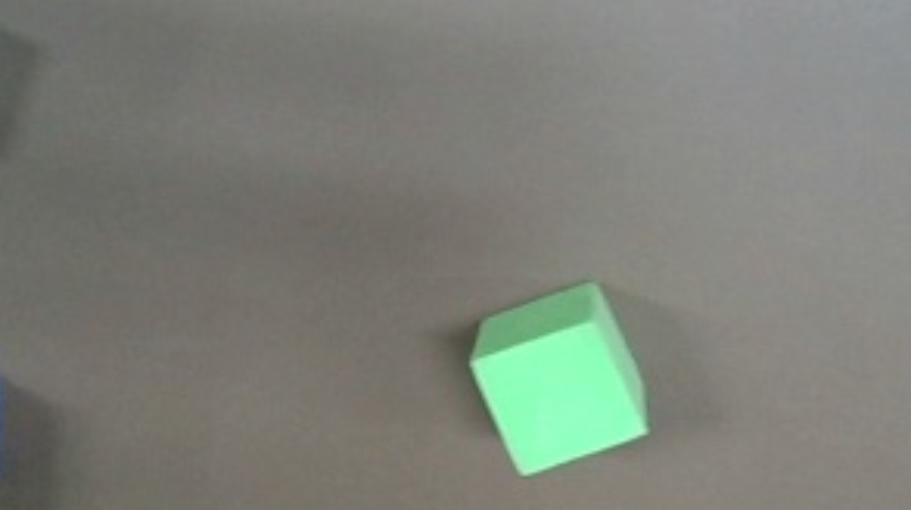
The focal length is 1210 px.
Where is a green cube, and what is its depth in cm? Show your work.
Pixel: (561, 384)
Edges: (530, 303), (585, 455)
Span in pixels = sqrt((585 - 530)^2 + (455 - 303)^2) = 162 px
Real span ≈ 7.4 cm
Depth = focal length * real span / span in pixels = 1210 * 7.4 / 162 = 55.3 cm
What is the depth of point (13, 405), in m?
0.607
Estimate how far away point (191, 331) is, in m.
0.597
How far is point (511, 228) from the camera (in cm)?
58.4
